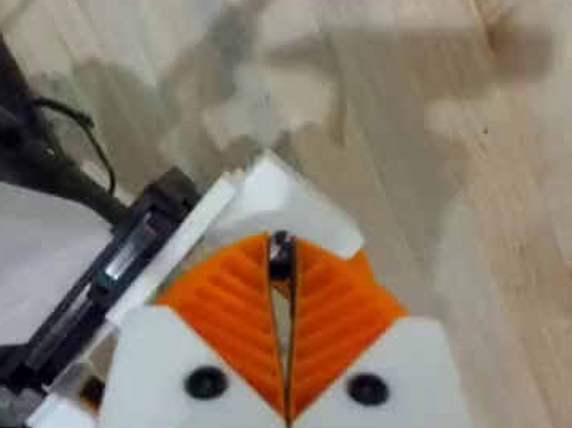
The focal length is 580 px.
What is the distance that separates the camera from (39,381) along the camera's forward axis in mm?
236

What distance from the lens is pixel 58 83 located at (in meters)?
0.402

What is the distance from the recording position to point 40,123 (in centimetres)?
40.0

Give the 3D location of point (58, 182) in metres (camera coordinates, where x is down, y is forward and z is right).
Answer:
(-0.012, 0.225, -0.088)

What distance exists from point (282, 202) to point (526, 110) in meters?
0.221

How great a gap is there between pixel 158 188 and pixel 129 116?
202 millimetres

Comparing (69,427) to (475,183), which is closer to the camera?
(69,427)

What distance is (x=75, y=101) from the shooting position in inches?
15.91

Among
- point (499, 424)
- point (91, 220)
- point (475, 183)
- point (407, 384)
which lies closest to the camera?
point (407, 384)

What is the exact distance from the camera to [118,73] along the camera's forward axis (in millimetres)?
396

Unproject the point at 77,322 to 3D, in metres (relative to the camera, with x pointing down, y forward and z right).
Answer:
(0.043, 0.226, -0.082)

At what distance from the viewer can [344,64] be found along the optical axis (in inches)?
14.88

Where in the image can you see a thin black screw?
[282,253]

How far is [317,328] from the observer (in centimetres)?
16.1

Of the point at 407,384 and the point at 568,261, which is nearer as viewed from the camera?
the point at 407,384

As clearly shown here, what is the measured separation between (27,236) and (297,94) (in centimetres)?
23.7

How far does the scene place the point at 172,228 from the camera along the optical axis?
8.60 inches

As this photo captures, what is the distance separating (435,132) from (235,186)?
8.17 inches
